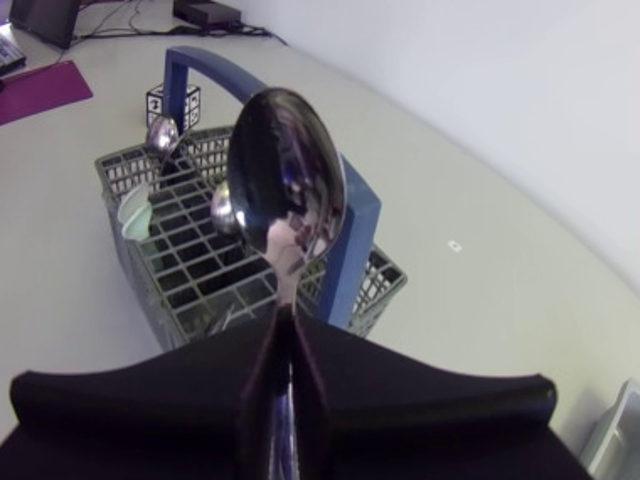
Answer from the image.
- pixel (502, 191) depth (from camera): 61.2cm.
- depth order pixel (7, 103) vs pixel (29, 54) - farther: Pixel (29, 54).
- pixel (379, 31) distance to camera: 73.0cm.
- more distant: pixel (298, 4) or pixel (155, 106): Pixel (298, 4).
- 3D distance between pixel (29, 54) and pixel (502, 191): 111.3cm.
- measured distance pixel (7, 103) to pixel (155, 106): 34.4cm.
